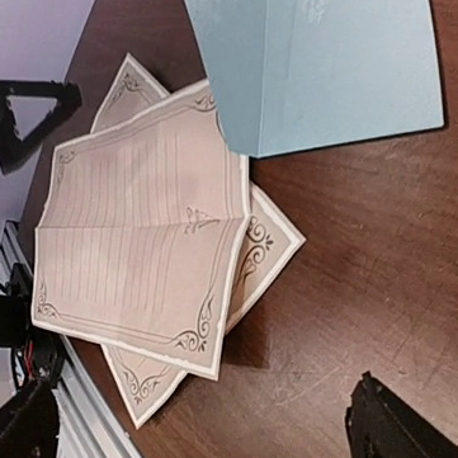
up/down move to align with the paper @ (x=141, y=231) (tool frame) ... 8 centimetres down
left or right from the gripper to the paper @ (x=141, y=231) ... Left
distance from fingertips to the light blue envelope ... 23 centimetres
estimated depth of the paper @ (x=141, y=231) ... 32 centimetres
